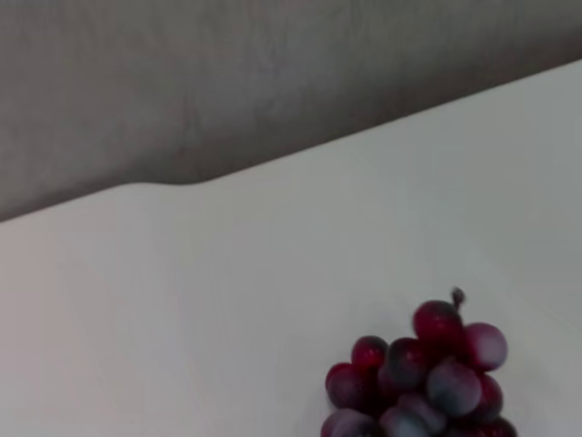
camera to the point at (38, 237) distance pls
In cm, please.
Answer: Roughly 35.0 centimetres from the viewpoint.
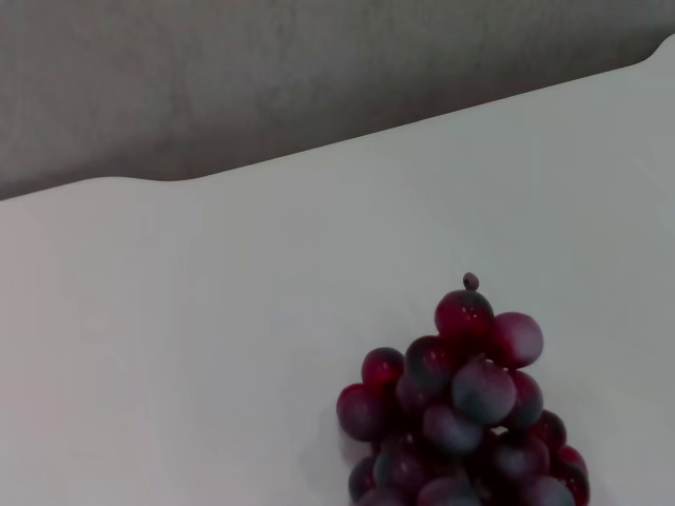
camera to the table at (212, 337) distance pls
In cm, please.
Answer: Roughly 28.9 centimetres from the viewpoint.
